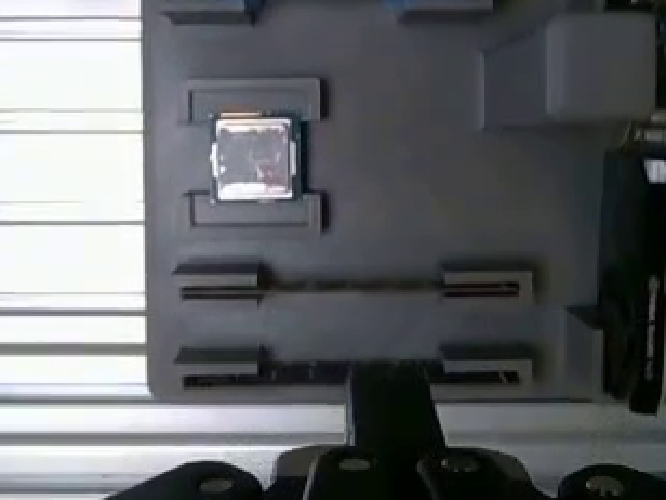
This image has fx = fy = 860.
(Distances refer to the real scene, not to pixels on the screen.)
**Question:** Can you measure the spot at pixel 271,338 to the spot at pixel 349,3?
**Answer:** 14.4 centimeters

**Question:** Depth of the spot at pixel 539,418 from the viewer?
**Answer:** 38.1 centimeters

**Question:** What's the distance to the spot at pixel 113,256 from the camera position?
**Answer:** 36.9 centimeters

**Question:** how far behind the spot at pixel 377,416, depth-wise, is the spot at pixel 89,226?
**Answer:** 21.7 centimeters

